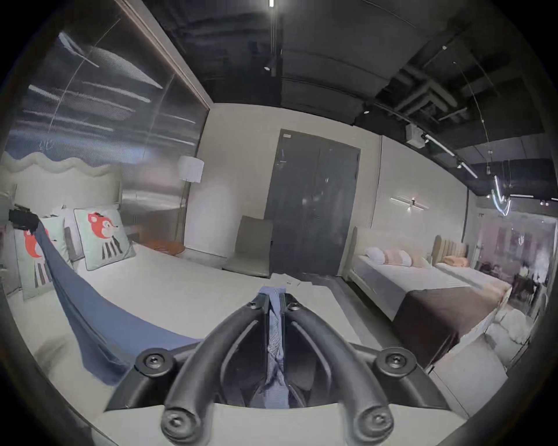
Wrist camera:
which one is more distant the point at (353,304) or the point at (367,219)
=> The point at (367,219).
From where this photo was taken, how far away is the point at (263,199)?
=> 2.62 m.
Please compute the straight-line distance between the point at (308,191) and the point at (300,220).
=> 0.49 m.
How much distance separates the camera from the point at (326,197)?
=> 2.65 m.
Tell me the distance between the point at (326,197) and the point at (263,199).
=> 1.04 m.
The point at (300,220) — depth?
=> 2.68 m.
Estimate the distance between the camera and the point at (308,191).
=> 2.63 m.
